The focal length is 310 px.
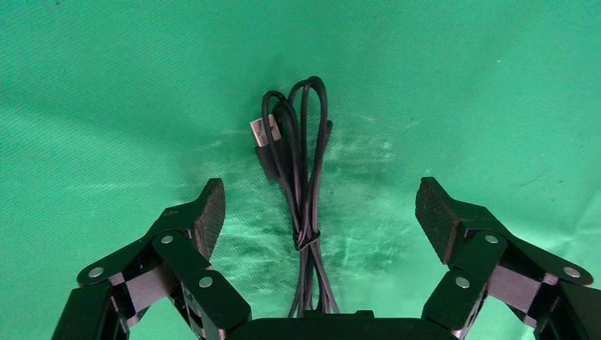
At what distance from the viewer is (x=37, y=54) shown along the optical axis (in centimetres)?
13.0

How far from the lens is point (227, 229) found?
0.540 feet

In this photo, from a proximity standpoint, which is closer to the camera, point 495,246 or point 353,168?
point 495,246

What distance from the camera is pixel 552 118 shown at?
17.1cm

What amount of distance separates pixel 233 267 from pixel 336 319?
0.112 m

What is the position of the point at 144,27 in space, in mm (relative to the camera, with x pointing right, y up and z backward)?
(-68, 63, -133)

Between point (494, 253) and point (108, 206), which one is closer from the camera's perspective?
point (494, 253)

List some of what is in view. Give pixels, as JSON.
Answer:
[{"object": "thin USB cable", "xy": [298, 163]}]

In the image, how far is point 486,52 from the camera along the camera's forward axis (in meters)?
0.156

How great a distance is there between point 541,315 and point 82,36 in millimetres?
199

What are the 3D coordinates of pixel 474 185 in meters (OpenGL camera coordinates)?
(0.099, -0.007, -0.176)

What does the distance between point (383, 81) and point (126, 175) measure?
134 millimetres

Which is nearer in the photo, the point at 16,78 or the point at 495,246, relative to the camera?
the point at 495,246

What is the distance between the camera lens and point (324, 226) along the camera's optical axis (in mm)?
171

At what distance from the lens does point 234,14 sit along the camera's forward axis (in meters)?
0.136

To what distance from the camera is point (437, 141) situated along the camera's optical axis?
165 millimetres

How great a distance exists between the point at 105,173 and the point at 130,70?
5.0 cm

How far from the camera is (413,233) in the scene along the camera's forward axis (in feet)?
0.595
